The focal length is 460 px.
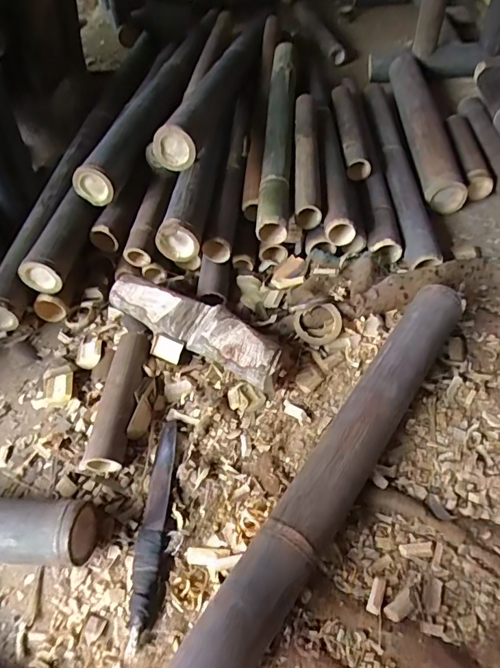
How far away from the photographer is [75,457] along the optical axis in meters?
0.669

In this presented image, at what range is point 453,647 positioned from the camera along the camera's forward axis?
1.626 ft

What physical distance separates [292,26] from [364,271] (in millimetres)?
1179

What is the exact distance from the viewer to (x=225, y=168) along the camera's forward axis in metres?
0.937

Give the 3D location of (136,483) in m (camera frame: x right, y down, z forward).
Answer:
(-0.157, 0.207, 0.640)

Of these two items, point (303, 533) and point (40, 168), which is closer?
point (303, 533)

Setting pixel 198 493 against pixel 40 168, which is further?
pixel 40 168

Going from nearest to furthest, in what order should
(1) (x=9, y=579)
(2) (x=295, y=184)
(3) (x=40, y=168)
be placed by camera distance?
(1) (x=9, y=579), (2) (x=295, y=184), (3) (x=40, y=168)

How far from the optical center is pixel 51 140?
1191mm

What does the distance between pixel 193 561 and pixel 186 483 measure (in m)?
0.100

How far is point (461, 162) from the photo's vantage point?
0.935 m

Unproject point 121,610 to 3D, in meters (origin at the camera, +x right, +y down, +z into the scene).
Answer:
(-0.153, 0.328, 0.550)

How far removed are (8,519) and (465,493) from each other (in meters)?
0.567

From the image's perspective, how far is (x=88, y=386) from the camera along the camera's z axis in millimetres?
749

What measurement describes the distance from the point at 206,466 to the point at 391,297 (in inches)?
15.65

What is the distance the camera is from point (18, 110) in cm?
112.8

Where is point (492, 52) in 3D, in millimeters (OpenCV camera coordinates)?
(732, -847, 1395)

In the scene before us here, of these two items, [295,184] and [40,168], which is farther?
[40,168]

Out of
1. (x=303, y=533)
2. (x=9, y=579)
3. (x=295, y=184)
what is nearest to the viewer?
(x=303, y=533)

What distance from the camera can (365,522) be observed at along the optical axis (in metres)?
0.581

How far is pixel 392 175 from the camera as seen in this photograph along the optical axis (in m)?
0.928

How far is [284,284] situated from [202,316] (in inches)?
6.73

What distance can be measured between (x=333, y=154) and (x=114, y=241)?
454 millimetres
